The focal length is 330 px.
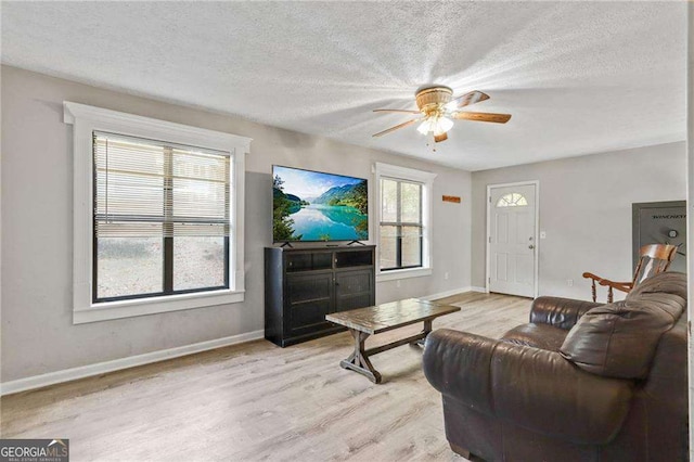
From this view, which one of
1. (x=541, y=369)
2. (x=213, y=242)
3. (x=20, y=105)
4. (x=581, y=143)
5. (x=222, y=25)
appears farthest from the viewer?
(x=581, y=143)

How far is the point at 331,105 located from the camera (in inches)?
125

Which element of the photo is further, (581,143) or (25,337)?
(581,143)

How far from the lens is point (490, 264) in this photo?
20.4 feet

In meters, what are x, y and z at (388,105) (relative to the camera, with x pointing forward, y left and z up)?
(3.17, -0.40, 1.20)

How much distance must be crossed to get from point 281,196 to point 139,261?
148 centimetres

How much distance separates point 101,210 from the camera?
2.81 metres

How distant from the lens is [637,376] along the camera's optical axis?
127cm

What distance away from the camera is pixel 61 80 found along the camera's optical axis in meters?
2.62

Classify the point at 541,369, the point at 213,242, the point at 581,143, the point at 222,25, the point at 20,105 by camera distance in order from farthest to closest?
the point at 581,143 > the point at 213,242 > the point at 20,105 > the point at 222,25 > the point at 541,369

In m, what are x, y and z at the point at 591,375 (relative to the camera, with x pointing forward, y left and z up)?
(1.30, -0.96, -0.57)

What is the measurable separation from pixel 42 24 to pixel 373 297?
377cm

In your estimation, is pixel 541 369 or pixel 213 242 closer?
pixel 541 369

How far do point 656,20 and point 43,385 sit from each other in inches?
188

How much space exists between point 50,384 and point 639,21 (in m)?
4.69

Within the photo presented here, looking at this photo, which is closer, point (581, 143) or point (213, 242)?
point (213, 242)

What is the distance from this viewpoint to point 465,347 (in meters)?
1.62

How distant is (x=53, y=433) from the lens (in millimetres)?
1979

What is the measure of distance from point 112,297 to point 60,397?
807 mm

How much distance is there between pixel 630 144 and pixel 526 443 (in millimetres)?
4790

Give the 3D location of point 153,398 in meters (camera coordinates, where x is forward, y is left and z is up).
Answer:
(2.37, 1.39, -1.20)

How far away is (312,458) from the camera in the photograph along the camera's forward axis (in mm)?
1757

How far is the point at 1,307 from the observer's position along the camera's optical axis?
240 centimetres
